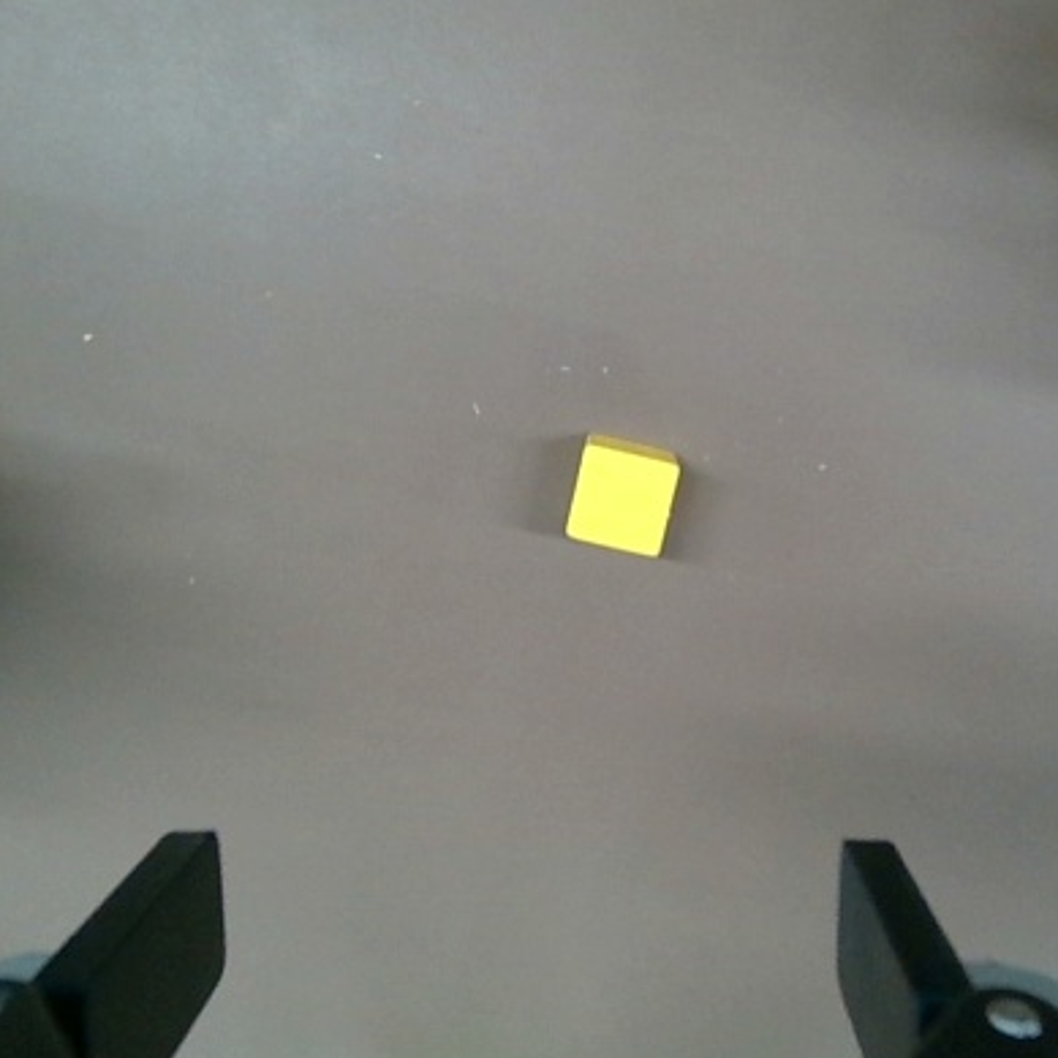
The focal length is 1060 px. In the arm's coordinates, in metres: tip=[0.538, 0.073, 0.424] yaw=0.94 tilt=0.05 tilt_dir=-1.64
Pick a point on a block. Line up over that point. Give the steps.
Block: pixel (624, 496)
Spot straight below the gripper: (613, 491)
Offset right in the picture ≈ 0.006 m
Offset up in the picture ≈ -0.003 m
Picture right, in the arm's axes = (cos(yaw), sin(yaw)) = (cos(0.94), sin(0.94)) = (0.590, 0.808)
Picture up, in the arm's axes = (-sin(yaw), cos(yaw)) = (-0.808, 0.590)
Move = offset right · picture right + offset up · picture up = 0.006 · (0.590, 0.808) + (-0.003) · (-0.808, 0.590) = (0.006, 0.003) m
Goal = tip + move = (0.538, 0.073) + (0.006, 0.003) = (0.544, 0.076) m
Distance to move = √(0.006² + 0.003²) = 0.007 m
Lined up before moving (within 0.02 m)? 0.007 < 0.02, so yes
